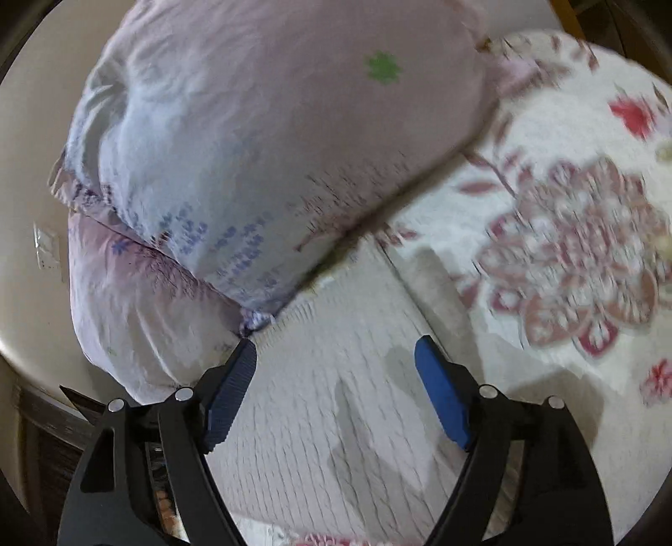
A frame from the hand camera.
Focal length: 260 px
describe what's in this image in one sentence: A gripper with two blue-padded fingers is over a cream textured cloth lying on a floral bedsheet, with floral pillows stacked behind it.
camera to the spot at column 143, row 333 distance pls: Approximately 26.6 cm.
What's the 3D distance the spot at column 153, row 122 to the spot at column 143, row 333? Approximately 26.3 cm.
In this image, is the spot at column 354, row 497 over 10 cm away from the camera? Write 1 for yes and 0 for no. 1
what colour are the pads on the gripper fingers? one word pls Blue
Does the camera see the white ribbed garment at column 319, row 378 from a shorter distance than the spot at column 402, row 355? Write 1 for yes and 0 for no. 0
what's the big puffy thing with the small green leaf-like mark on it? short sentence It's a pillow in a floral pillowcase.
